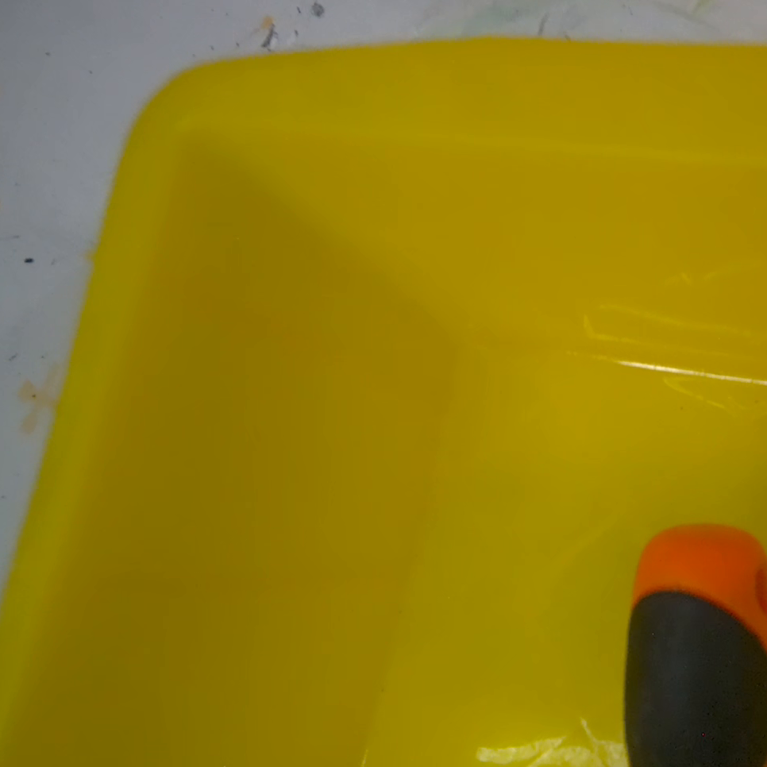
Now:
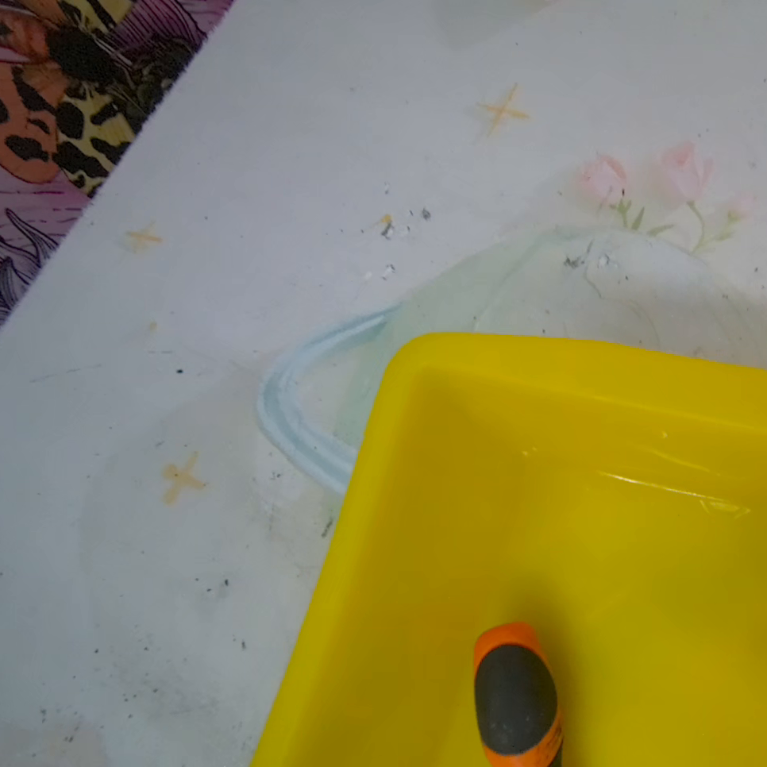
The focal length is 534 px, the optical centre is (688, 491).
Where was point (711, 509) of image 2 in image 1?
[732, 397]
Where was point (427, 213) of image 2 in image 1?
[319, 8]
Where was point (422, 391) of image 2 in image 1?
[200, 181]
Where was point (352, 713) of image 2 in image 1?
[145, 736]
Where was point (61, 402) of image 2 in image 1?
out of view
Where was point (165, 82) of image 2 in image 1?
out of view
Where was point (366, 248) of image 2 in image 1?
hidden
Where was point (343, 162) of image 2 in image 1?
out of view
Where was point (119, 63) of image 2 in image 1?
out of view
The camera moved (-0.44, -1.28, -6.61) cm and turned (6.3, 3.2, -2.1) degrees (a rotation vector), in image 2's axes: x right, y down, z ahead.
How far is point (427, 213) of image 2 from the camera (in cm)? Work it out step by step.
In image 1: (319, 8)
Lens distortion: small, but non-square pixels can throw off triangulation
Depth by eye ≈ 25.7 cm
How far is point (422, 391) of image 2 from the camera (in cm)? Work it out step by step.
In image 1: (200, 181)
Lens distortion: small, but non-square pixels can throw off triangulation
Depth by eye ≈ 14.9 cm
